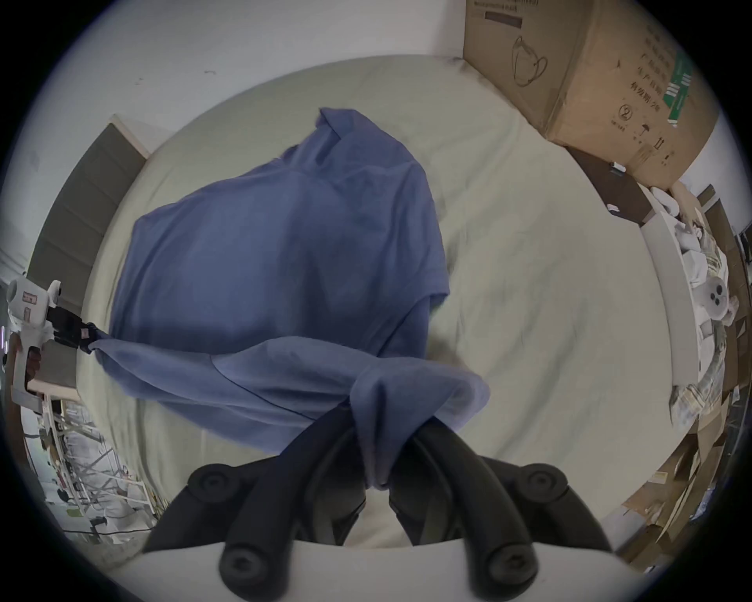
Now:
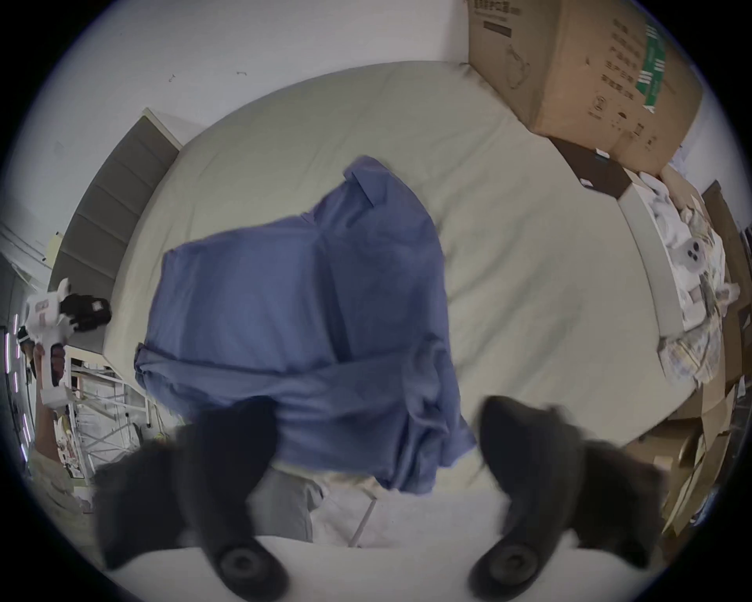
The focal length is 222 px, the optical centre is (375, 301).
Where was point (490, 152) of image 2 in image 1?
[503, 162]
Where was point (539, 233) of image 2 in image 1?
[571, 286]
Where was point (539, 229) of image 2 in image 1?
[571, 281]
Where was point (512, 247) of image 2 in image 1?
[540, 312]
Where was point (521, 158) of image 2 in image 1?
[541, 171]
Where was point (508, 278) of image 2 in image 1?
[533, 361]
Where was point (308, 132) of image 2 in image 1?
[265, 135]
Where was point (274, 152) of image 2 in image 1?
[223, 164]
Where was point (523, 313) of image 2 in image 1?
[546, 408]
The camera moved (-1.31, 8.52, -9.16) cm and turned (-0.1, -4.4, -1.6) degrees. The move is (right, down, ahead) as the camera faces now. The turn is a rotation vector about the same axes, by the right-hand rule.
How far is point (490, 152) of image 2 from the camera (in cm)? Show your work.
Match in image 1: (503, 162)
Lens distortion: too large to triangulate
Estimated depth: about 29.9 cm
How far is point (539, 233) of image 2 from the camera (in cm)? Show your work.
Match in image 1: (571, 286)
Lens distortion: too large to triangulate
Estimated depth: about 24.7 cm
